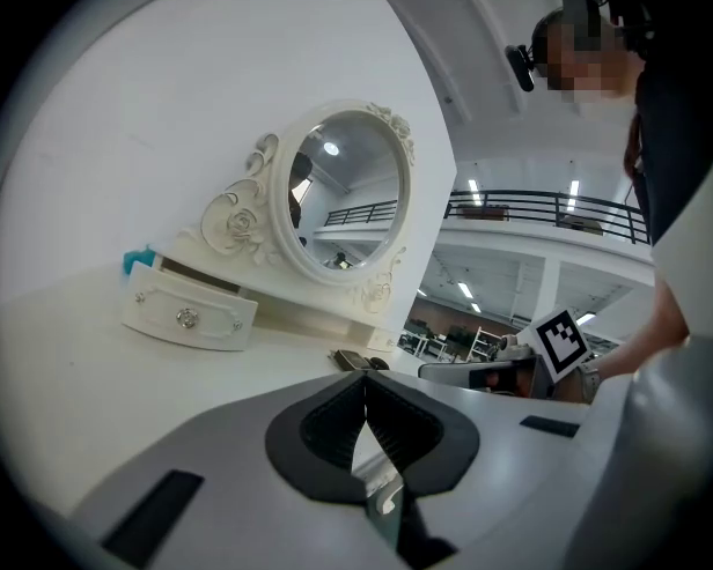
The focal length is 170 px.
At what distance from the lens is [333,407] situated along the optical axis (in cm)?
7.0

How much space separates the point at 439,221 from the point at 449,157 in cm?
48.1

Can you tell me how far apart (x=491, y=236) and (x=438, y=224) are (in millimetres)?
2085

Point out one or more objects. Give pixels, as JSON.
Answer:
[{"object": "small drawer", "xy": [185, 319]}]

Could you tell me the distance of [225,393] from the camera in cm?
14.2

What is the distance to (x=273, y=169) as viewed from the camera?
34.5 cm

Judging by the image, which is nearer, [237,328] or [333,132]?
[237,328]

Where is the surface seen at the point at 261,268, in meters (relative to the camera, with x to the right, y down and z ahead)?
(-0.232, -0.040, 0.396)

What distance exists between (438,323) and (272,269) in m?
5.410

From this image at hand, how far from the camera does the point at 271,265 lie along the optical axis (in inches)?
16.19

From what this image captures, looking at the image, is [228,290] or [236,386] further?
[228,290]

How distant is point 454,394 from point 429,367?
0.434 feet

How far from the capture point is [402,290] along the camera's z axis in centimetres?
79.8

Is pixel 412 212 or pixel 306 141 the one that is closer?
pixel 306 141

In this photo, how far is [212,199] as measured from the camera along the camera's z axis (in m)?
0.288

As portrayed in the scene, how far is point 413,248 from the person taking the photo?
30.91 inches

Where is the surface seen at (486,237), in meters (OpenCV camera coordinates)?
(2.042, -0.757, 2.316)

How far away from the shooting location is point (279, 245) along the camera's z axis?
1.343 ft
